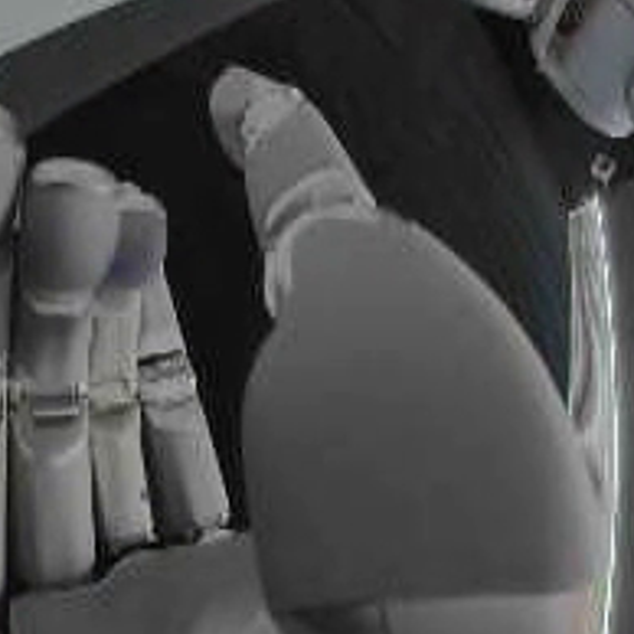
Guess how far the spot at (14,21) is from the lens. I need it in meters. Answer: 0.15 m
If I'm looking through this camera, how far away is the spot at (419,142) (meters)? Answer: 1.45 m
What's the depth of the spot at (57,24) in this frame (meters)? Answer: 0.19 m
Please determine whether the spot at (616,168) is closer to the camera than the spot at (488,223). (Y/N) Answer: N
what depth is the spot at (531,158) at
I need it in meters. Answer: 2.32 m
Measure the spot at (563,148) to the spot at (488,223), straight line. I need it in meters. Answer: 1.24 m
